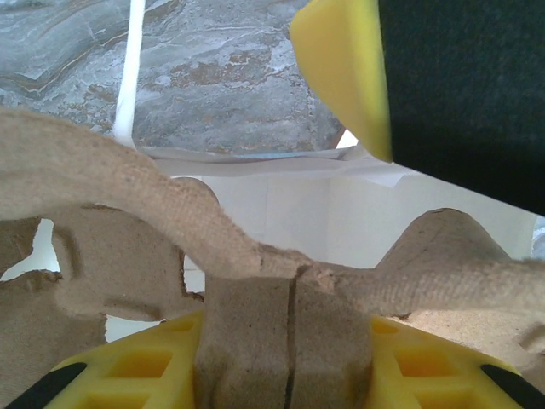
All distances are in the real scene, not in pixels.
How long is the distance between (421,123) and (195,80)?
1.214 ft

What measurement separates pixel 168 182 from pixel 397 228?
368 mm

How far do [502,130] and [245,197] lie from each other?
32.9 centimetres

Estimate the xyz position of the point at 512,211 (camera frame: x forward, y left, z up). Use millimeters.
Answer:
(377, -269, -8)

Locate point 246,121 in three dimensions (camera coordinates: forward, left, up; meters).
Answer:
(0.387, 0.035, 0.097)

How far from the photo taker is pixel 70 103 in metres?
0.365

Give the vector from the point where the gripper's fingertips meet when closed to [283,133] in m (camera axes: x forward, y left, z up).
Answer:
(0.299, -0.006, 0.119)

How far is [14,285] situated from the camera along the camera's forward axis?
90 millimetres

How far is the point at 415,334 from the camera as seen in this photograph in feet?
0.244

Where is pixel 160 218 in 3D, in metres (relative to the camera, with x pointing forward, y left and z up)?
(0.058, 0.020, -0.002)

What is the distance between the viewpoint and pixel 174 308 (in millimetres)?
93

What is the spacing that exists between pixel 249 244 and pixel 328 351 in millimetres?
25

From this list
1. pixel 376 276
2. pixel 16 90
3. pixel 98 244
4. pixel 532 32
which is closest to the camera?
pixel 532 32

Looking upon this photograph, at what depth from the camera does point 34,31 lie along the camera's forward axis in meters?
0.367

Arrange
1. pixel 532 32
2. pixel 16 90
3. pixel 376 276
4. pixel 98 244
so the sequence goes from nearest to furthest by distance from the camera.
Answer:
1. pixel 532 32
2. pixel 376 276
3. pixel 98 244
4. pixel 16 90

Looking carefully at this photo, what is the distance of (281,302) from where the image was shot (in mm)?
65

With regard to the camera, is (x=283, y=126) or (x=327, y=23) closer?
(x=327, y=23)

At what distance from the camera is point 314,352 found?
6.1 centimetres

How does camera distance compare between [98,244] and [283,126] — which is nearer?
[98,244]

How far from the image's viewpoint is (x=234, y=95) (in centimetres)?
38.8

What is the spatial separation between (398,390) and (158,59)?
412 mm

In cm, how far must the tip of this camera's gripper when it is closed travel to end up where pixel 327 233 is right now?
28.7

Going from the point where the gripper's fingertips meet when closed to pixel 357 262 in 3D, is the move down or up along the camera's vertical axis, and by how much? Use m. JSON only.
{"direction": "down", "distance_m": 0.030}

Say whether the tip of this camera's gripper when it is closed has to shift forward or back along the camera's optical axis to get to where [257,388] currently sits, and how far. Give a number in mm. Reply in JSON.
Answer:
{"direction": "back", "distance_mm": 32}

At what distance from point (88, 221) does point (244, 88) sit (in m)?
0.339

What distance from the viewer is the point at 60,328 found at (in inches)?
3.73

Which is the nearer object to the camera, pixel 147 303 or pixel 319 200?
pixel 147 303
